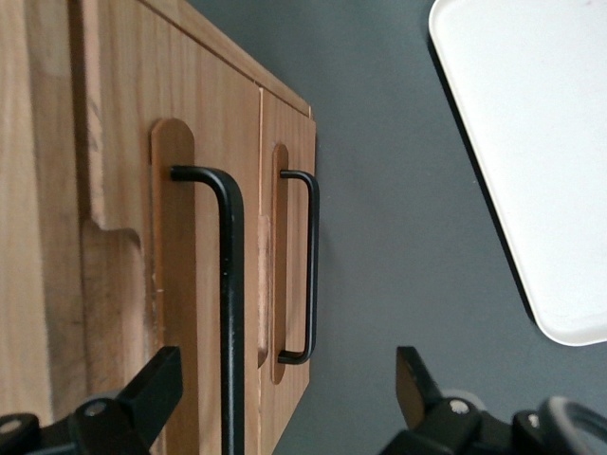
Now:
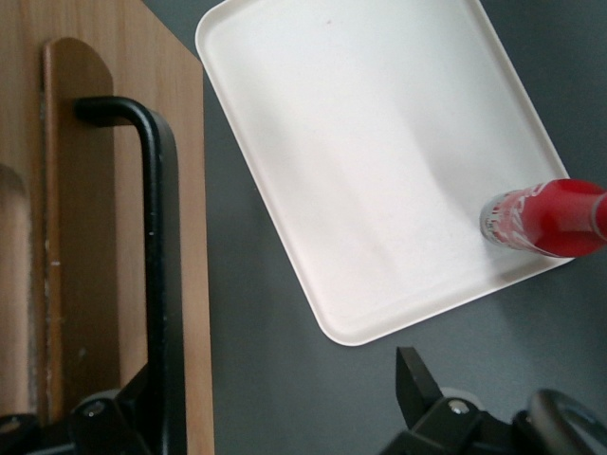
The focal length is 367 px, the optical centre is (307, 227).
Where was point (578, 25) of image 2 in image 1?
out of view
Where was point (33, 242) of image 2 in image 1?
moved
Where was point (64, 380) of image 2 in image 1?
moved
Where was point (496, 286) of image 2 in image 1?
out of view
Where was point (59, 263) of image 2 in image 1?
moved
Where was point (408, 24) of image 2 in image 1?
out of view
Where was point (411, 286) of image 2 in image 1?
out of view
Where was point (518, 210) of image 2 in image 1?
out of view
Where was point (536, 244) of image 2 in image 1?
out of view
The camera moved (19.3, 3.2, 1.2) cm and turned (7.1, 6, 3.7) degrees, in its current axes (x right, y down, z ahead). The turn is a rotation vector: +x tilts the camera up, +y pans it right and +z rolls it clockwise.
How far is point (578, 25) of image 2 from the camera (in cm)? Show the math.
Same point in image 1: out of view, so can't triangulate
Estimated depth ≈ 34.0 cm
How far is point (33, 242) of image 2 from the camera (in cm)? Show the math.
Same point in image 1: it moved, so can't triangulate
Estimated depth ≈ 11.1 cm
